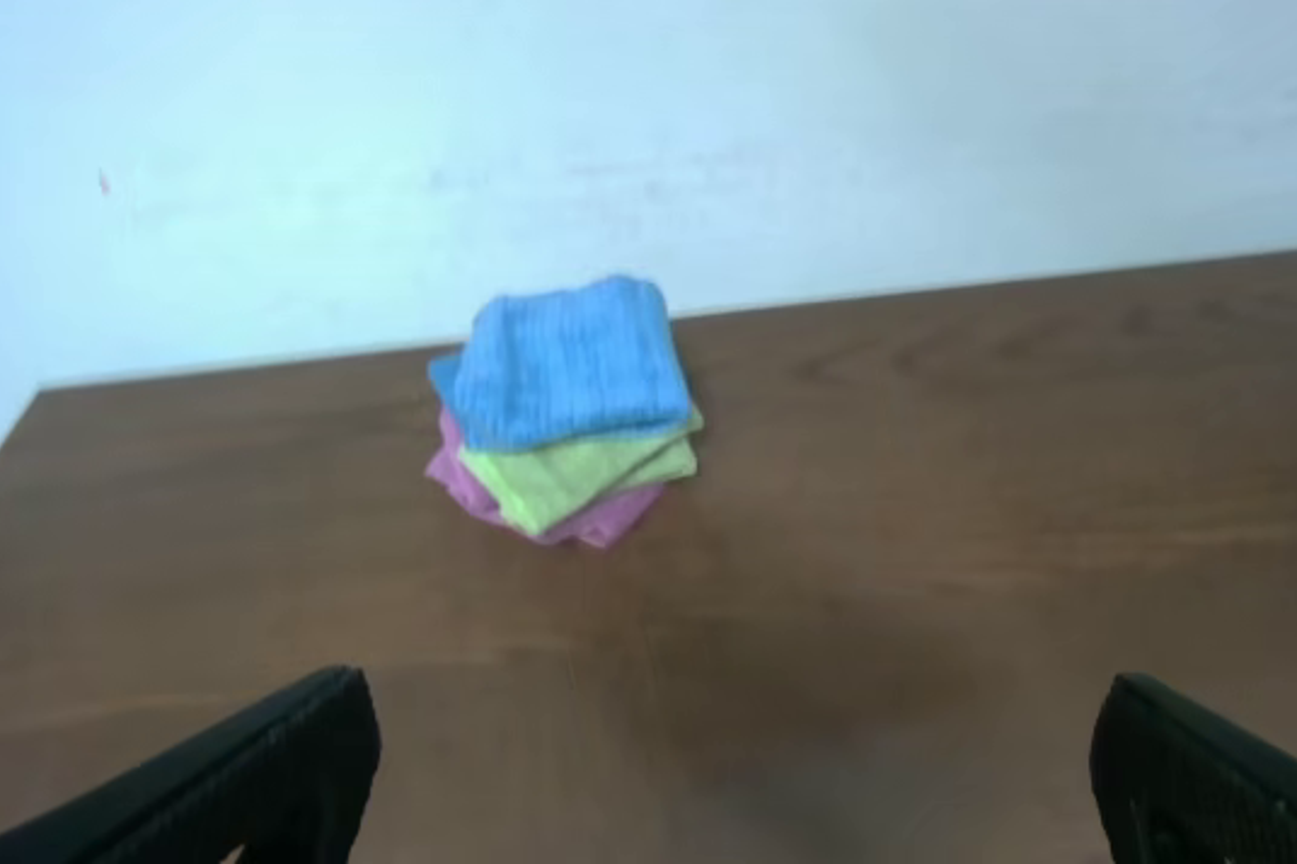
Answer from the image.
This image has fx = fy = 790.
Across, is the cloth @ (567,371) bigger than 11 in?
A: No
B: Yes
A
